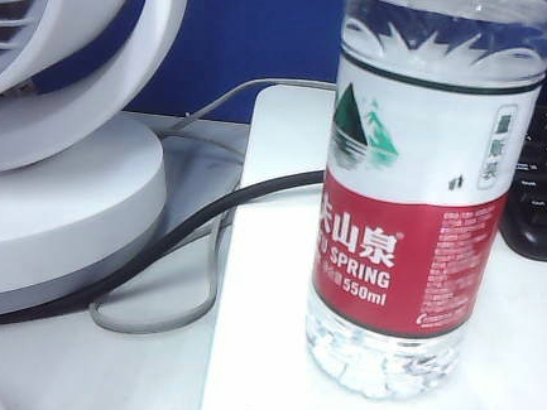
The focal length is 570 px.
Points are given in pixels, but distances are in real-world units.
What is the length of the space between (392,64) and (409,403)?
0.12 meters

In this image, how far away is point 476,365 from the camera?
20.7 centimetres

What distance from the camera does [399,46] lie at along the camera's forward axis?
0.429ft

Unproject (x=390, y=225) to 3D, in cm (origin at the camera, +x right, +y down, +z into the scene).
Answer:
(3.1, 0.5, 15.0)

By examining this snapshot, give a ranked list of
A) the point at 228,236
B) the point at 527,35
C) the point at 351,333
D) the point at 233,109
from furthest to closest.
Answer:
the point at 233,109 > the point at 228,236 > the point at 351,333 > the point at 527,35

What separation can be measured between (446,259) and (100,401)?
156 mm

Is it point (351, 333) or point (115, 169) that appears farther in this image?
point (115, 169)

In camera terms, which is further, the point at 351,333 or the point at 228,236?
the point at 228,236

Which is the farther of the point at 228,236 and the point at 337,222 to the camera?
the point at 228,236

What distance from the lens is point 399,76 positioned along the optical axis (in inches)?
5.23

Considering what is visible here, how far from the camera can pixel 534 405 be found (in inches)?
7.62

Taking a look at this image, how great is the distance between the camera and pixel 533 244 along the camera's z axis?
0.27 meters

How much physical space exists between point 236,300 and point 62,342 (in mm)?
91

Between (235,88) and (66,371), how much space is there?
287mm

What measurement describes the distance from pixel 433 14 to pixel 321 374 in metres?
0.12

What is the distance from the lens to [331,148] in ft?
0.52

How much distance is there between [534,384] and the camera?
0.20 meters

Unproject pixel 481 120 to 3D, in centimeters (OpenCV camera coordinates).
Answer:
(5.0, -2.0, 13.3)

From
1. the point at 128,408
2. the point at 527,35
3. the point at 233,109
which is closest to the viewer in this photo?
the point at 527,35

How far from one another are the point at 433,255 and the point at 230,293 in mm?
100

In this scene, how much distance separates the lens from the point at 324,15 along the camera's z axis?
0.45 m

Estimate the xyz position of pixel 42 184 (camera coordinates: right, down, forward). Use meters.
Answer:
(-0.109, -0.010, 0.283)

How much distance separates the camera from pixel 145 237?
316 millimetres
